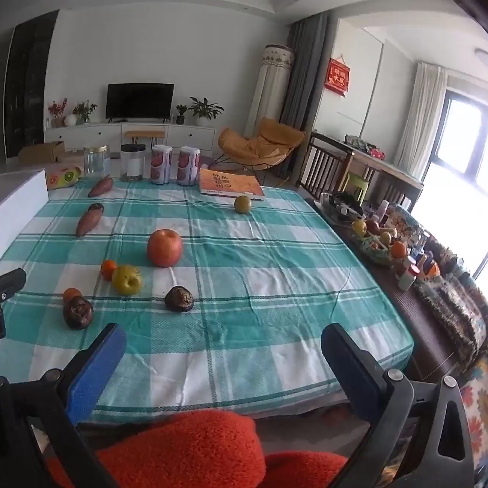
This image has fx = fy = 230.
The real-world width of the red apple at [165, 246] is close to 0.063 m.
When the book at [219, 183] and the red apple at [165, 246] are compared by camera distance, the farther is the book.
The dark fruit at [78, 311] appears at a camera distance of 0.274 m.
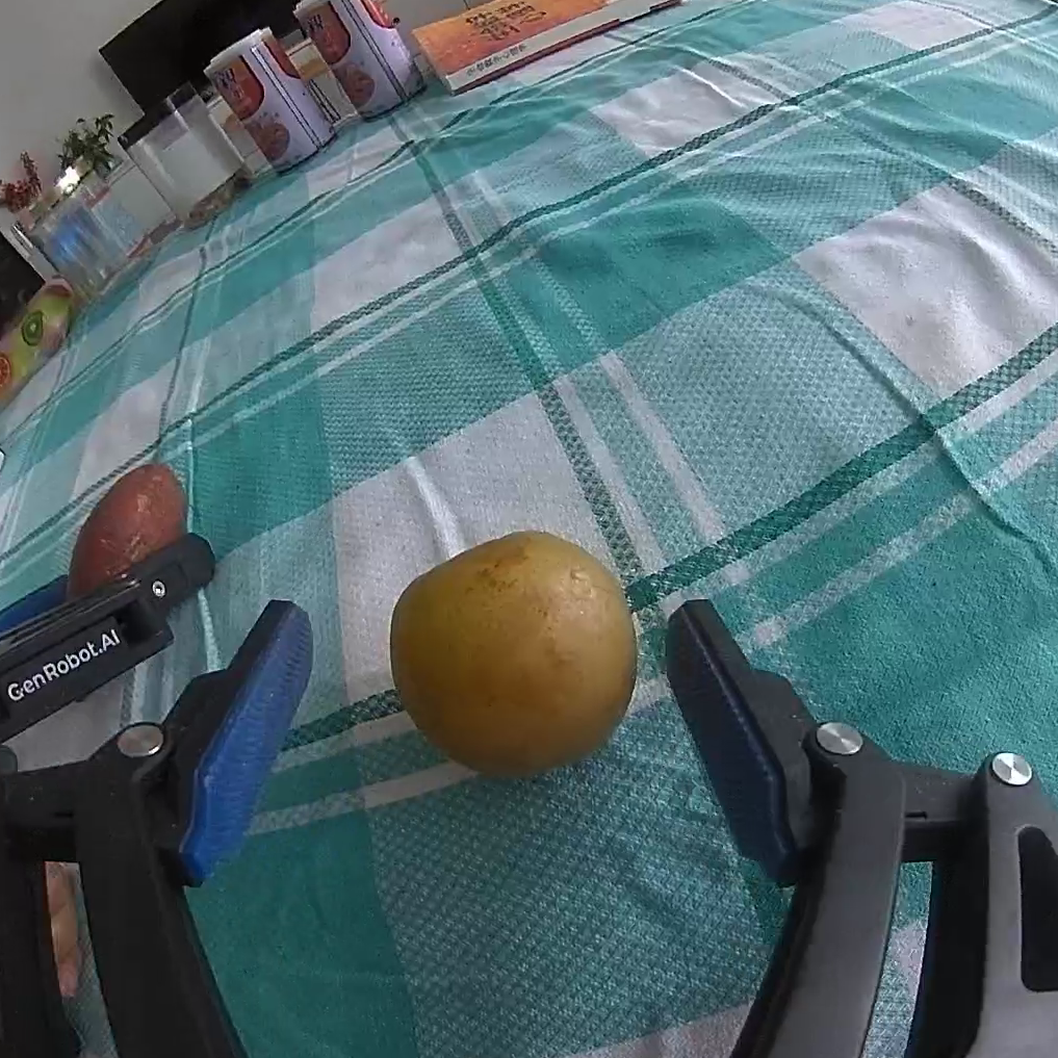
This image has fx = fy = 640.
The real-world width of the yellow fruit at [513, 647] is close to 0.045 m.
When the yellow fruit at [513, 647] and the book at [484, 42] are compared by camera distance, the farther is the book.
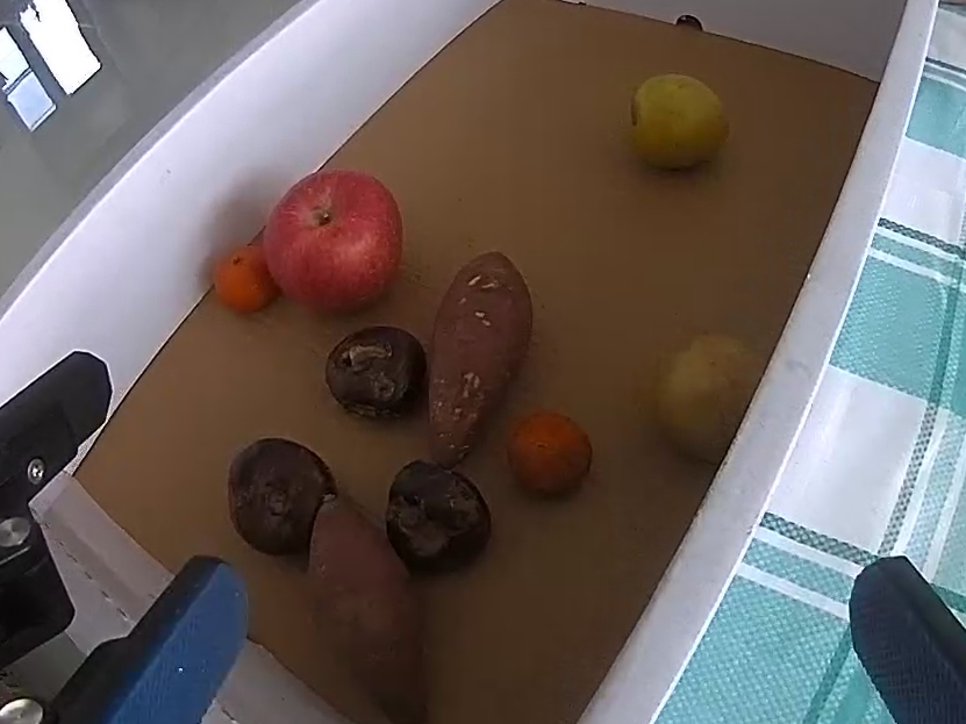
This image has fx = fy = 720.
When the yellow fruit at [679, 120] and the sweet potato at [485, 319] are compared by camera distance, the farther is the yellow fruit.
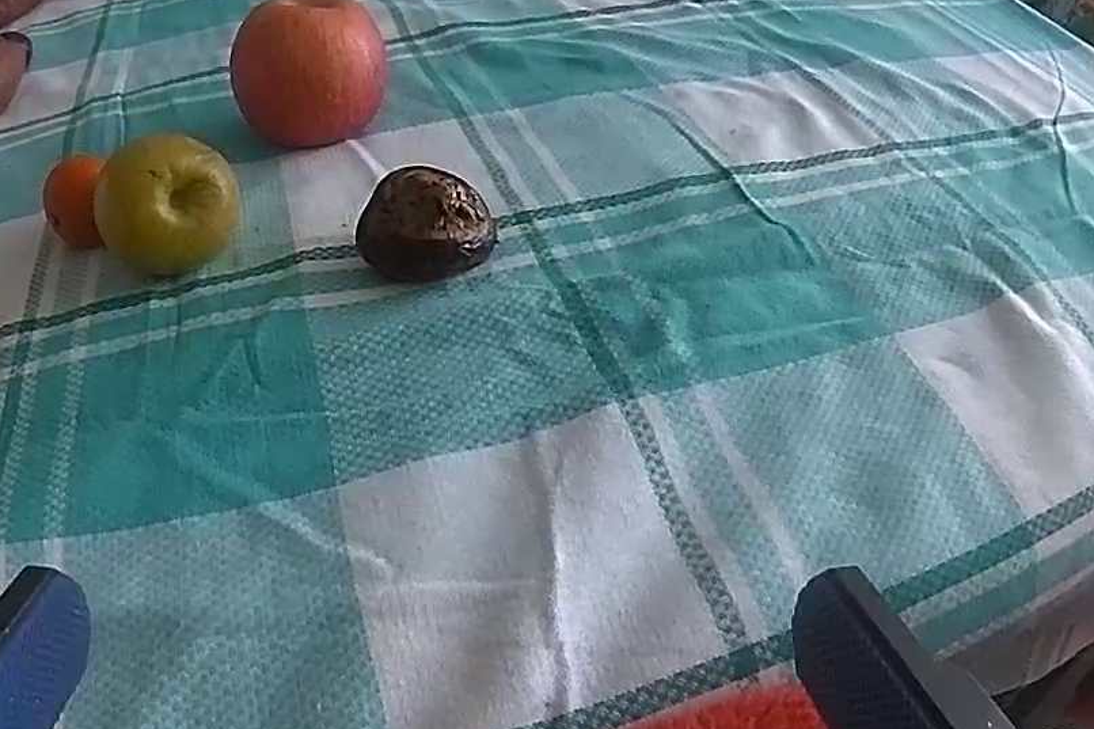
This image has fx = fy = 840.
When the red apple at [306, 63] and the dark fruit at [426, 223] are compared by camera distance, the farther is the red apple.
